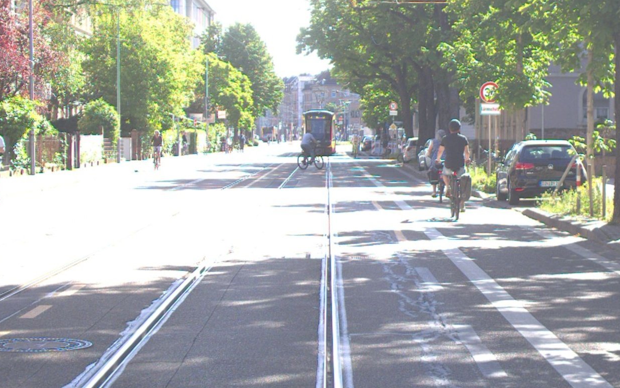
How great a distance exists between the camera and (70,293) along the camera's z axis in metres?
15.9

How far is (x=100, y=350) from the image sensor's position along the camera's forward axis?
12.0 m

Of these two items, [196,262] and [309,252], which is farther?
[309,252]

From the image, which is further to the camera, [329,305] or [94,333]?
[329,305]

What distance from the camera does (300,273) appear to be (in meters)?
18.1

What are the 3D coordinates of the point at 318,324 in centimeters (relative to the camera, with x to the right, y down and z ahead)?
(7, 101, 1340)

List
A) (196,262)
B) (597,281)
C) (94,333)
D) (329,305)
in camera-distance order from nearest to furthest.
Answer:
1. (94,333)
2. (329,305)
3. (597,281)
4. (196,262)

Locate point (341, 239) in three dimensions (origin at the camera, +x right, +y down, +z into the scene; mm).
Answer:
(450, 651, 24504)

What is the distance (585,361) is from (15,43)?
5011 cm

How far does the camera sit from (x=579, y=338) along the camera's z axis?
1294 cm

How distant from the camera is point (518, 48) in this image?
151 feet

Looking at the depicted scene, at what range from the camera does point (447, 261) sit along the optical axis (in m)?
20.1

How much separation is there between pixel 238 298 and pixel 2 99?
4930 centimetres

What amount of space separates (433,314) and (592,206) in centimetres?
1781

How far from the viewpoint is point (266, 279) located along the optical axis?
17358 mm

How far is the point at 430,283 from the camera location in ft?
58.0

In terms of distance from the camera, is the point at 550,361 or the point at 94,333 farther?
the point at 94,333

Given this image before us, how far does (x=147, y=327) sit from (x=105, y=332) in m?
0.63

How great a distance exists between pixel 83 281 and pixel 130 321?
3.56 meters

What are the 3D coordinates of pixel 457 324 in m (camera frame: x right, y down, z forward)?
(1.18, 1.03, 13.70)

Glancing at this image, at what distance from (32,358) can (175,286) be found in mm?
5386

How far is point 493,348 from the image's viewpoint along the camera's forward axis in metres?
12.1

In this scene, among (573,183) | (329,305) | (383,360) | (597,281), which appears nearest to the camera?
(383,360)
